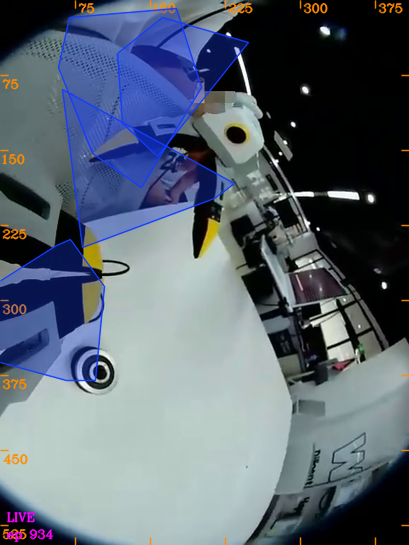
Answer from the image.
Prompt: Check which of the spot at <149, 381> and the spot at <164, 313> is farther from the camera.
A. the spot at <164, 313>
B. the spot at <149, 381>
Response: A.

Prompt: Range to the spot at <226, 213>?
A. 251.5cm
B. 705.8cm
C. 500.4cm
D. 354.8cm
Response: D.

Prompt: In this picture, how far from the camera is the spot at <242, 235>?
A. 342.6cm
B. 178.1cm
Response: A.

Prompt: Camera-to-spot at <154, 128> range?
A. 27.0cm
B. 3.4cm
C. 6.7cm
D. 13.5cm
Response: D.

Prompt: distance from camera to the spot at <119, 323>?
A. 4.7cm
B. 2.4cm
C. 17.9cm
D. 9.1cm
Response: C.

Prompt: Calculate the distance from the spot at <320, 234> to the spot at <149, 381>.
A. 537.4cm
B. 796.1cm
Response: A.

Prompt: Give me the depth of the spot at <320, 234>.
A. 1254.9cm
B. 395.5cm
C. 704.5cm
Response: B.

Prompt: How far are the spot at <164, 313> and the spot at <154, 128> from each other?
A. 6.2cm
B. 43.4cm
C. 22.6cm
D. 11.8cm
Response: C.

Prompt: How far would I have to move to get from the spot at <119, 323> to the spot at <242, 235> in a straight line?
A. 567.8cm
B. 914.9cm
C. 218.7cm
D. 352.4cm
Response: D.

